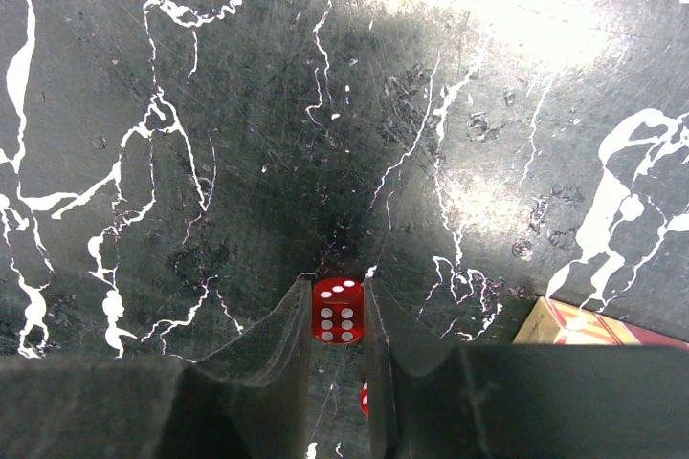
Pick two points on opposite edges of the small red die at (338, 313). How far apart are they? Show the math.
Actual size ≈ 2.4 cm
Edge pixels: (338, 277), (338, 343)
Size in the image = 343 - 277 = 66 px
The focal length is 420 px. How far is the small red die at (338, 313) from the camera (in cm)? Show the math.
Depth = focal length × actual size / size in the image = 420 × 2.4 / 66 = 15.3 cm
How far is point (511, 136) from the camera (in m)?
0.128
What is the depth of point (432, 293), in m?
0.152
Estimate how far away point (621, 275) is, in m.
0.144
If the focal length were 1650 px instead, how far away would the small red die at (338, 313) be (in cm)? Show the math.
Depth = focal length × actual size / size in the image = 1650 × 2.4 / 66 = 60.0 cm
